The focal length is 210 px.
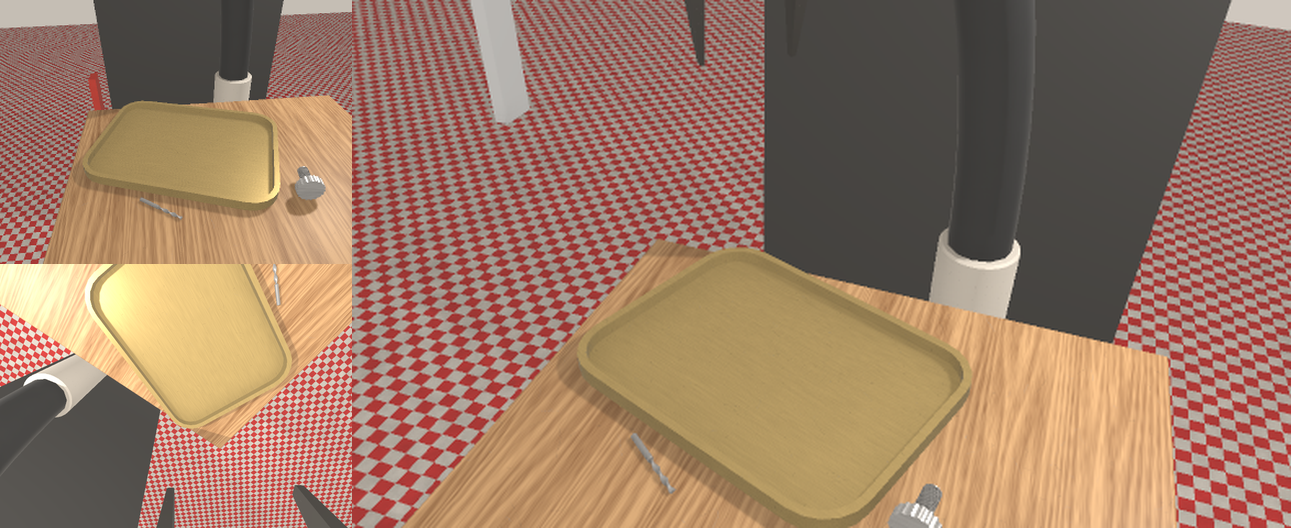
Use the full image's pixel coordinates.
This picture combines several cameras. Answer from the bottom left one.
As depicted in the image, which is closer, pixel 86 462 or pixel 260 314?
pixel 260 314

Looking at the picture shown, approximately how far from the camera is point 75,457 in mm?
631

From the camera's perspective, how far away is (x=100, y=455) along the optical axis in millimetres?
698

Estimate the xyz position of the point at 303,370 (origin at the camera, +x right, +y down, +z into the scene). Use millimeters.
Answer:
(816, -164, 1326)

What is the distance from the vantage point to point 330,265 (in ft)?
1.00

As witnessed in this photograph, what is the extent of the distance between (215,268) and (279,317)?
0.13 metres

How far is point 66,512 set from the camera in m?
0.50

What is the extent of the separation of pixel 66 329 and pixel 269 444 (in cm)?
157.6

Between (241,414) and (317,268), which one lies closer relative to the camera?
(317,268)

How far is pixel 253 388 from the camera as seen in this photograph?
38.5 cm

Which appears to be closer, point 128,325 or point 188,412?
point 128,325

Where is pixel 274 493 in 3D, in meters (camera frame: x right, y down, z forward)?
(0.839, 0.834, 1.768)

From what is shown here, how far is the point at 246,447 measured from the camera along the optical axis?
5.188 ft

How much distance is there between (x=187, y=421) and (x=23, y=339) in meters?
1.36

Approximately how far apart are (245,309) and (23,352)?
1.47 metres

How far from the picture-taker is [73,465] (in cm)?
60.9

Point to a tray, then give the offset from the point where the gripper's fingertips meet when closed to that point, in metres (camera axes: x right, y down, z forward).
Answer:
[191, 334], offset (-0.006, -0.158, 0.230)

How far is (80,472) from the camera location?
0.60 meters
